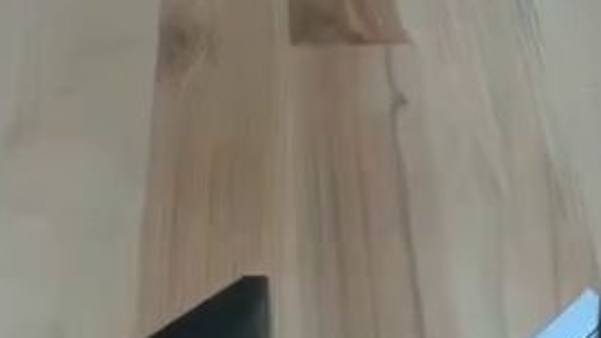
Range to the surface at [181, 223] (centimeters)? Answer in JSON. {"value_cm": 21.1}
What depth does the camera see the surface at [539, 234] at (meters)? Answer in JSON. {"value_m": 0.208}
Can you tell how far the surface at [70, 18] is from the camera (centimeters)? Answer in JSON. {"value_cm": 24.9}
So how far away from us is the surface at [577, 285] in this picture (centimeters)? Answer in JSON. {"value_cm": 19.9}
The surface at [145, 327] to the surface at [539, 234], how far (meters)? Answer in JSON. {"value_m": 0.114}
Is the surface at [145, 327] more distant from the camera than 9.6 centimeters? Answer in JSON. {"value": true}
